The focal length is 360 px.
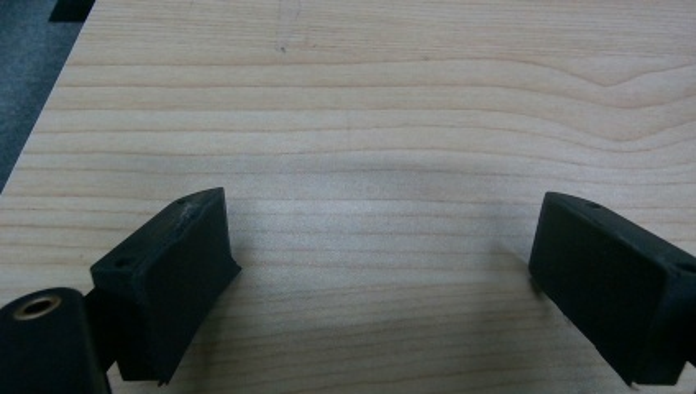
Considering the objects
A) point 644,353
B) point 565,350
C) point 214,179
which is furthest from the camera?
point 214,179

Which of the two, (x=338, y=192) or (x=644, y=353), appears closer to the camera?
(x=644, y=353)

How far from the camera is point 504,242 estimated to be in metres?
0.101

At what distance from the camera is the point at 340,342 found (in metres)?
0.089

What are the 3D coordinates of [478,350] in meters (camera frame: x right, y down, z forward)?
(0.033, 0.039, 0.088)

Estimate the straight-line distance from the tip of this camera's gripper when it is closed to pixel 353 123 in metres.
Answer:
0.032

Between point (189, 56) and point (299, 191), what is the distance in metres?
0.072

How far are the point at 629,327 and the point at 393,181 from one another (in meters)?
0.066

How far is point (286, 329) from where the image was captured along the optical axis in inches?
3.55

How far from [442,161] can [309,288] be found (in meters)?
0.056

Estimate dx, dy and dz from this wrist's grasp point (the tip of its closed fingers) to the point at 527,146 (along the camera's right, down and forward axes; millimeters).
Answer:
(48, -23, 3)

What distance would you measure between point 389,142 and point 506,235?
0.148ft

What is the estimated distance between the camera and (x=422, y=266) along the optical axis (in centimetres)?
9.8

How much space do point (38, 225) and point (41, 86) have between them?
0.985 metres

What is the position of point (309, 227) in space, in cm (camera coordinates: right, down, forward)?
(-1.1, 0.9, 10.2)

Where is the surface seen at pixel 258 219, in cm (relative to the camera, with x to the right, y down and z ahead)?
(-2.5, 0.7, 10.3)

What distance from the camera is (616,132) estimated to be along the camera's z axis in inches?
4.65

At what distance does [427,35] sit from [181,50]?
0.309ft

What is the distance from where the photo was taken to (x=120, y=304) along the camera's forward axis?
2.31 inches

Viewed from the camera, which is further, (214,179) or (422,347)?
(214,179)

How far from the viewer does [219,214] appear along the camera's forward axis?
0.082 m

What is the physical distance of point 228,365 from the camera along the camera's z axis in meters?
0.086

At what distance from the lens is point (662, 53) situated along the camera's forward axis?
13.5 cm

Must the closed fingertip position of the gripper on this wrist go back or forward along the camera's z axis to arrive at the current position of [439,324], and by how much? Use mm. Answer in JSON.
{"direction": "back", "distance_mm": 21}

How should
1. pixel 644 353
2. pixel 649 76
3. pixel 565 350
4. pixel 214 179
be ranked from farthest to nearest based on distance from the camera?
pixel 649 76
pixel 214 179
pixel 565 350
pixel 644 353

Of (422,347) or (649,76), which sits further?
(649,76)

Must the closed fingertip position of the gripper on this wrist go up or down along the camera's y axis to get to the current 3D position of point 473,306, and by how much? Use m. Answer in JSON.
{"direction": "down", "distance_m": 0.022}
